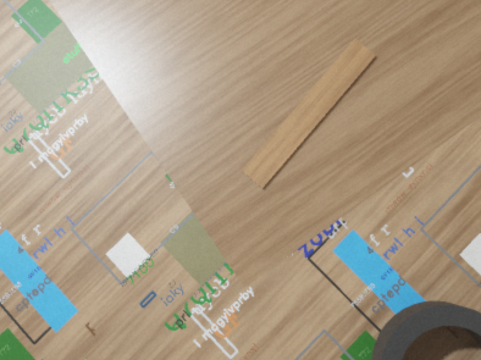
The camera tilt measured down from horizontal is 81 deg.
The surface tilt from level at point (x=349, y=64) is 0 deg.
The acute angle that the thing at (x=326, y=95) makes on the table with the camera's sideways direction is 49 deg.
